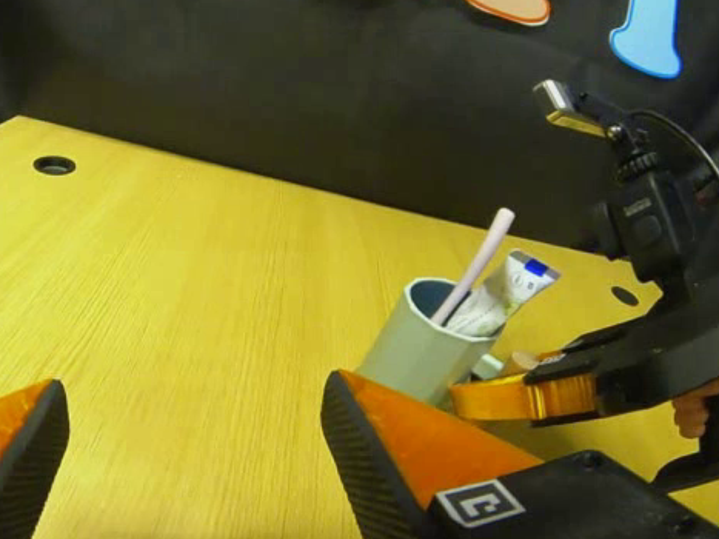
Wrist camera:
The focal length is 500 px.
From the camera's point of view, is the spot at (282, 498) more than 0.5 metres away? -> No.
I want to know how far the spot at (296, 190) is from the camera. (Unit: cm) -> The z-distance from the camera to the spot at (296, 190) is 68.9 centimetres.
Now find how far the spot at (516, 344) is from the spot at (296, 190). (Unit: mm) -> In the real scene, the spot at (296, 190) and the spot at (516, 344) are separated by 385 millimetres, point to point.
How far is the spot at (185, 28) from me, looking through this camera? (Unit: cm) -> The spot at (185, 28) has a depth from the camera of 51.6 centimetres.
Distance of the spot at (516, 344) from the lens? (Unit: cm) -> The distance between the lens and the spot at (516, 344) is 53.2 centimetres.
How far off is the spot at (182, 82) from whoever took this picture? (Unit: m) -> From the viewpoint of this photo, the spot at (182, 82) is 0.568 metres away.
